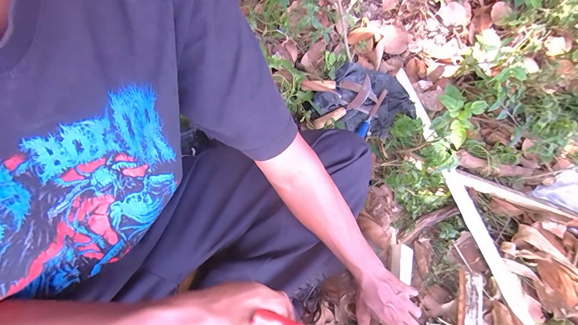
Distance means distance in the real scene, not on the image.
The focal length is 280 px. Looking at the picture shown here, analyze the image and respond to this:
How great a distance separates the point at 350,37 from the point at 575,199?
2.350 ft

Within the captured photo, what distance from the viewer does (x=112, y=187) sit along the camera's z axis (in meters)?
0.30

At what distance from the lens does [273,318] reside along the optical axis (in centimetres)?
26.5

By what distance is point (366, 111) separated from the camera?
0.72 metres

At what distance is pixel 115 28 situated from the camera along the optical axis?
0.22 m

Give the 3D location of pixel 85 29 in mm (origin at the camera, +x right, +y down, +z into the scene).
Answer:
(-145, -95, 201)

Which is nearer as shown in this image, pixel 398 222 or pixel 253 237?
pixel 253 237

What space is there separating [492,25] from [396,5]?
30.5 cm

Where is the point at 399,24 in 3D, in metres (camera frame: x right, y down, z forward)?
(0.339, -0.423, 0.835)

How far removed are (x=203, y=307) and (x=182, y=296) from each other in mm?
24

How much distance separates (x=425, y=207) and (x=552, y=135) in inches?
11.44

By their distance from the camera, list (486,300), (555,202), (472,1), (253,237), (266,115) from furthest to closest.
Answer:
(472,1), (555,202), (486,300), (253,237), (266,115)

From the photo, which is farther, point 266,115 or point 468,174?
point 468,174

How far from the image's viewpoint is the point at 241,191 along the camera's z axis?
1.495 ft

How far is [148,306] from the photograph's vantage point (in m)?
0.25

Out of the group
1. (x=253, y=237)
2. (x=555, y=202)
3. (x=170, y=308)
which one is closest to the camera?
(x=170, y=308)

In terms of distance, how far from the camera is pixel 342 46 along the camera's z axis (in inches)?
31.12

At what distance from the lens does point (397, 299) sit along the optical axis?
46.5 cm

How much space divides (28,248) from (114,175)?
0.293ft

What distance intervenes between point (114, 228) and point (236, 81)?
21.4cm

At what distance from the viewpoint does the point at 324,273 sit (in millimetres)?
515

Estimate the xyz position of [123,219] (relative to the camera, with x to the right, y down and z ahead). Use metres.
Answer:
(-0.185, 0.064, 0.314)

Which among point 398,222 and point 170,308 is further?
point 398,222
